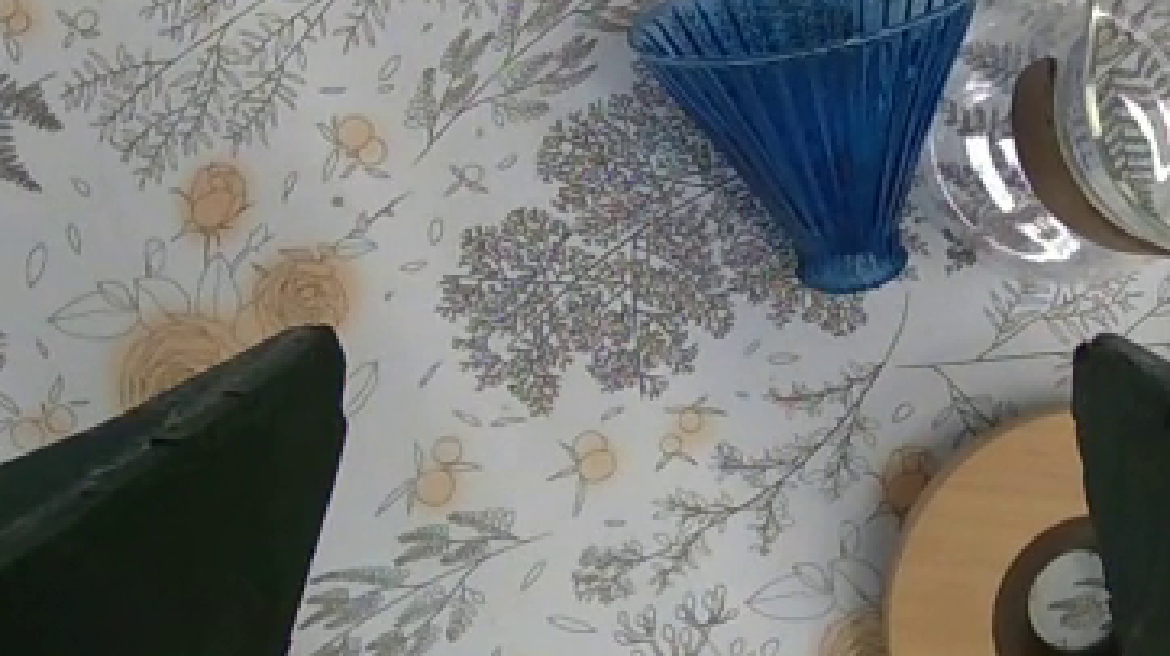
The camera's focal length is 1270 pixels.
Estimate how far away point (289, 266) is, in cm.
37.0
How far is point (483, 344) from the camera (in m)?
0.372
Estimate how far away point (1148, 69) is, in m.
0.282
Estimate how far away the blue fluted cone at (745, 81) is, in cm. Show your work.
Actual size ≈ 7.7 cm
Opposite edges: (633, 50), (926, 131)
Size in pixels = sqrt((926 - 633)^2 + (131 - 50)^2) = 304 px
Depth = focal length * actual size / size in pixels = 1270 * 7.7 / 304 = 32.2 cm
